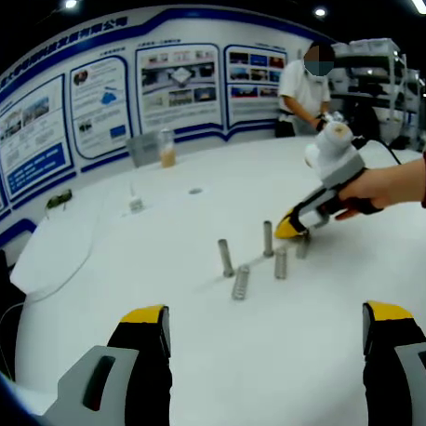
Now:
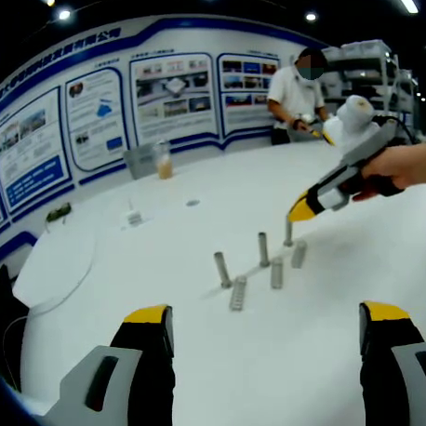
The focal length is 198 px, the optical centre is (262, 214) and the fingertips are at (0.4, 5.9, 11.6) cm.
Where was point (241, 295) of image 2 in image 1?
[244, 284]
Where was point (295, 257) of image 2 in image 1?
[299, 248]
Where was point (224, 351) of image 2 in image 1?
[225, 342]
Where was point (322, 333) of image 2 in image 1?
[325, 326]
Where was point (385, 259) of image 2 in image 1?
[387, 256]
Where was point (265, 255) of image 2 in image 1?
[269, 244]
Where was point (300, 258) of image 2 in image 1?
[305, 249]
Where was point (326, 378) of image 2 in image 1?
[329, 372]
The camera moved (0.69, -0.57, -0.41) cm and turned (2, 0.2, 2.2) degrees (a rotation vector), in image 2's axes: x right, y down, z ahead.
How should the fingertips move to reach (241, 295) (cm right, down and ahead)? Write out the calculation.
In image 1: (244, 284)
Lens distortion: small
Without the rotation = (244, 284) rotated by (-2, -0.2, -2.2) degrees = (246, 293)
Parallax in x = 246 − 241 = 5 px, too small to triangulate
Depth ≈ 24.8 cm
Right of the camera ≈ -2.8 cm
Down from the camera ≈ 10.9 cm
Offset = (right, down, depth) − fingertips = (-2.8, 10.9, 24.8) − (0.4, 5.9, 11.6) = (-3.2, 5.0, 13.2) cm
Would the fingertips close on that exact spot? no
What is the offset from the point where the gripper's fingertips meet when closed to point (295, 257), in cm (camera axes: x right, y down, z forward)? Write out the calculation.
In image 1: (299, 248)
Lens distortion: small
Without the rotation = (299, 248) rotated by (-2, -0.2, -2.2) degrees = (300, 254)
Parallax in x = 300 − 295 = 5 px, too small to triangulate
Depth ≈ 30.2 cm
Right of the camera ≈ 5.2 cm
Down from the camera ≈ 6.8 cm
Offset = (right, down, depth) − fingertips = (5.2, 6.8, 30.2) − (0.4, 5.9, 11.6) = (4.8, 0.9, 18.6) cm
Would the fingertips close on that exact spot? no
